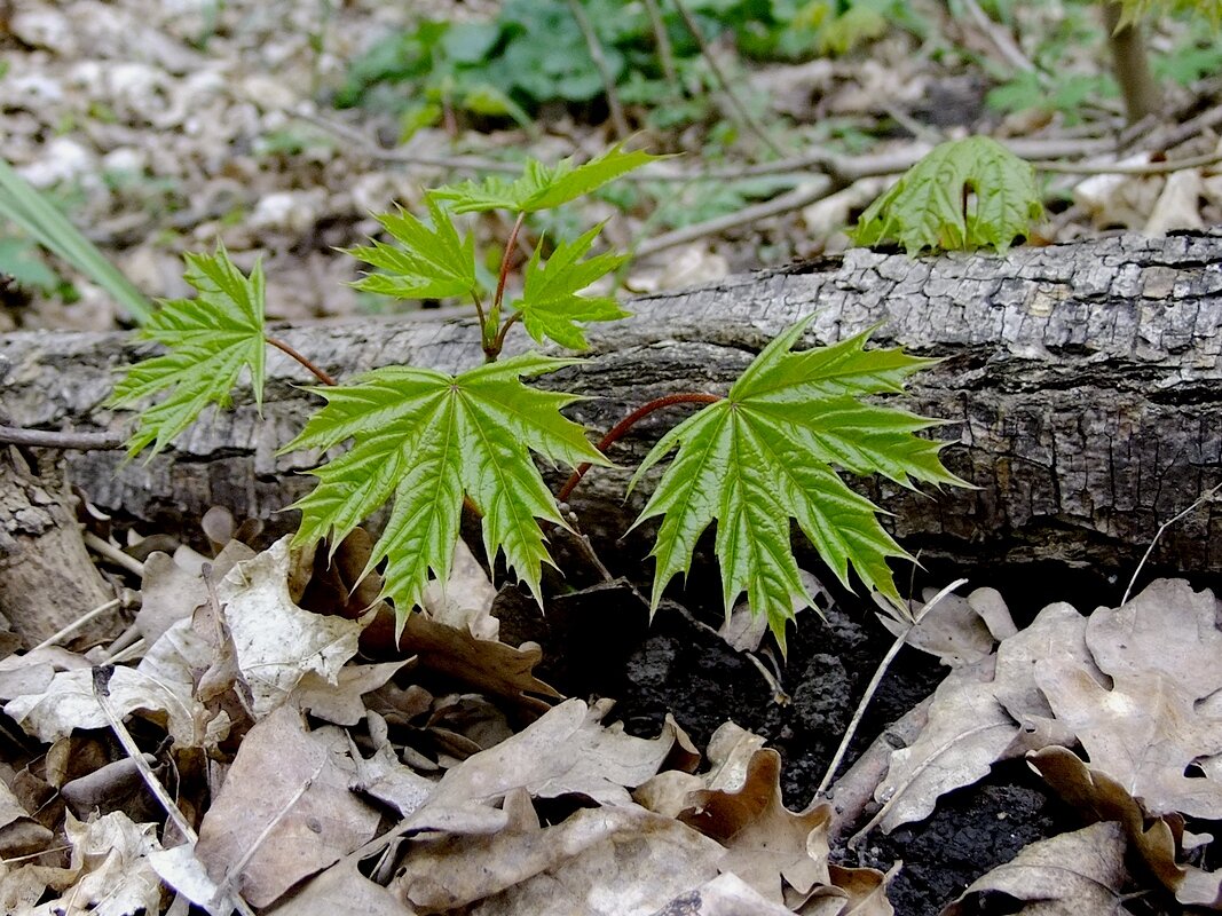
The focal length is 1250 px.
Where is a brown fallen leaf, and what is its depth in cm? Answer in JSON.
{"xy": [281, 811], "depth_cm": 30.3}
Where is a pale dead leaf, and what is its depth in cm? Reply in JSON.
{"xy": [560, 760], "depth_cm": 31.7}
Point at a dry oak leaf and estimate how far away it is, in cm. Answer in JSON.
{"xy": [280, 630], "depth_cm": 34.9}
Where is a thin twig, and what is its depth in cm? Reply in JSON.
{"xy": [876, 681], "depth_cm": 34.9}
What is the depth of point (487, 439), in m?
0.312
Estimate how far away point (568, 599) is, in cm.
36.6
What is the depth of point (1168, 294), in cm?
35.1
